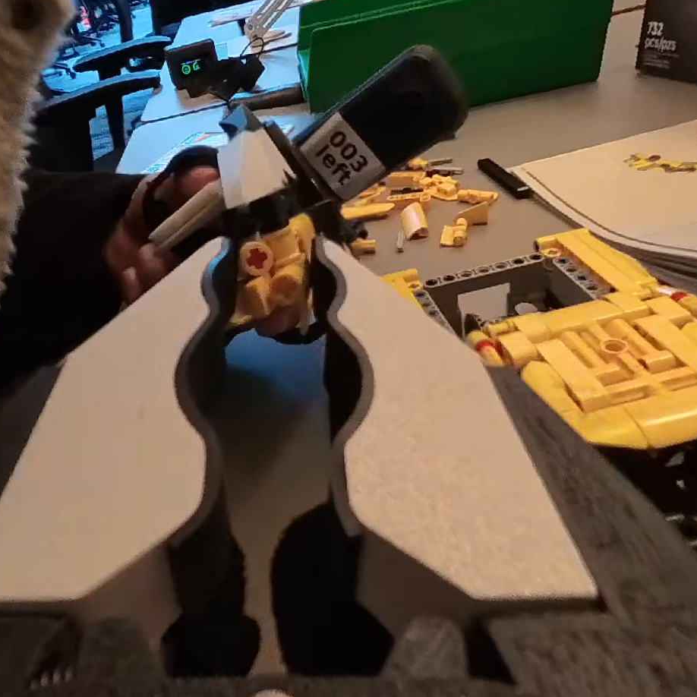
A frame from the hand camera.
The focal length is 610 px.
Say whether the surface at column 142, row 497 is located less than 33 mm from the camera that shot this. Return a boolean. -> False
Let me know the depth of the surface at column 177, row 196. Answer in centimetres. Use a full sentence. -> The estimated depth of the surface at column 177, row 196 from the camera is 27.5 cm.
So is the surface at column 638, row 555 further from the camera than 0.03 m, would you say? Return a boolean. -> True
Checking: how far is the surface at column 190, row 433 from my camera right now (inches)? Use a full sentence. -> From the viewpoint of this photo, the surface at column 190, row 433 is 3.2 in away.
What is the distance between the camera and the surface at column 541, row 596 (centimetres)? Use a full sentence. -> Looking through the camera, the surface at column 541, row 596 is about 6.8 cm away.
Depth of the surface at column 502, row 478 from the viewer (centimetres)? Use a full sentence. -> The surface at column 502, row 478 has a depth from the camera of 8.0 cm.
